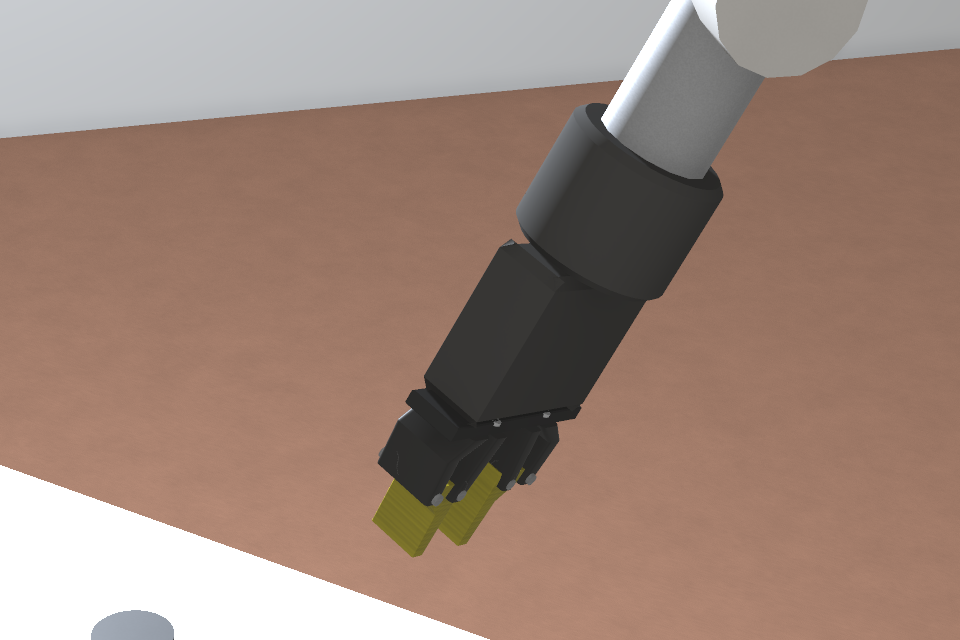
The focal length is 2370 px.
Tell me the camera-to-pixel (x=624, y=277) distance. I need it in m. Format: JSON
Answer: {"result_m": 0.80}
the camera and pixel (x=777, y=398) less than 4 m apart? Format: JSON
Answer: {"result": true}
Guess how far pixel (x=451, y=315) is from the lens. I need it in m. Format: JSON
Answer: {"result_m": 3.58}
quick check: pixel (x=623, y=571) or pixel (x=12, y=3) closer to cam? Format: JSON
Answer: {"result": "pixel (x=623, y=571)"}
